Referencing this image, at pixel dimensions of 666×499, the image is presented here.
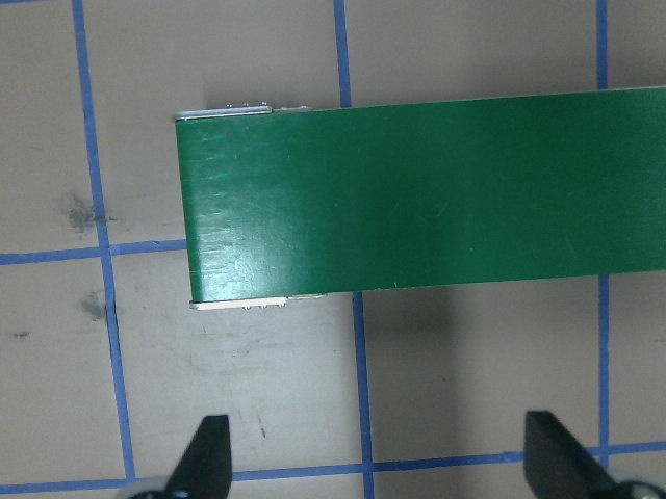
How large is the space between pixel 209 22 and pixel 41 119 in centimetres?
18.3

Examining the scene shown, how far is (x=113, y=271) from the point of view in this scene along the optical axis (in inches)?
18.33

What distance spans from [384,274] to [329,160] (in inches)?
4.10

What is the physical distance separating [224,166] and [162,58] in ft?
0.472

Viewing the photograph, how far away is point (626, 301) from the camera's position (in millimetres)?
472

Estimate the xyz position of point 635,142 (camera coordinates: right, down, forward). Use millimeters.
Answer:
(243, -85, 393)

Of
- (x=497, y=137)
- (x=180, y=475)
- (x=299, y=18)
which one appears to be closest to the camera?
(x=180, y=475)

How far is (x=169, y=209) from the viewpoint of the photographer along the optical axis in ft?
1.511

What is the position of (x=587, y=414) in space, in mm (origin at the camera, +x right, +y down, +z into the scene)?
(250, 169, 482)

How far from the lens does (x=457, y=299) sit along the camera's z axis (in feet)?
1.544

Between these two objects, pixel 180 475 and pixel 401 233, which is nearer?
pixel 180 475

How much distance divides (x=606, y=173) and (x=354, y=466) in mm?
360

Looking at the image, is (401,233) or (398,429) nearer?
(401,233)

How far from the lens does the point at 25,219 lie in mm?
460

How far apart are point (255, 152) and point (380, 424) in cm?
29.2

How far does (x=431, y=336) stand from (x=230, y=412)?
0.700 feet

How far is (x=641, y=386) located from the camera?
48.0cm

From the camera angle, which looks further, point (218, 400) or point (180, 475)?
point (218, 400)

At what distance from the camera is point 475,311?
0.472 meters

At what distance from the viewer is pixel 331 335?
1.552ft

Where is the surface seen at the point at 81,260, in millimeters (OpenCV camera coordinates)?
(-249, 13, 464)

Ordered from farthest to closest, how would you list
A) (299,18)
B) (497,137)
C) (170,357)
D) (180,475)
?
(170,357) > (299,18) > (497,137) > (180,475)

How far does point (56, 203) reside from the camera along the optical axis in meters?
0.459
